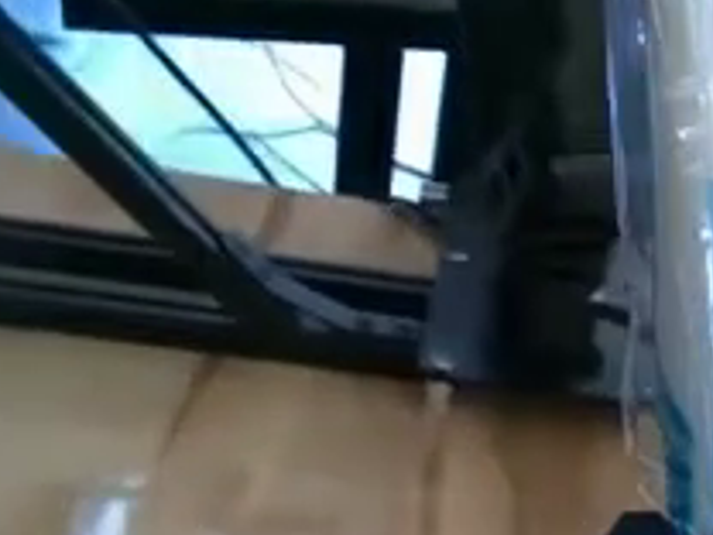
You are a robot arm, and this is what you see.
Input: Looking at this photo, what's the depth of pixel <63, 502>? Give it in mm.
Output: Close to 498 mm.
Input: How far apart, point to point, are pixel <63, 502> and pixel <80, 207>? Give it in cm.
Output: The distance is about 23.3 cm.
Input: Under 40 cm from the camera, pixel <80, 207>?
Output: No
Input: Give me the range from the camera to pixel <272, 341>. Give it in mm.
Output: Looks like 588 mm.
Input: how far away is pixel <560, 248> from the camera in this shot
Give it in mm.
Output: 551 mm.
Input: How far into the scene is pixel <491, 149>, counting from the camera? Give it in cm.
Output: Close to 54.7 cm.
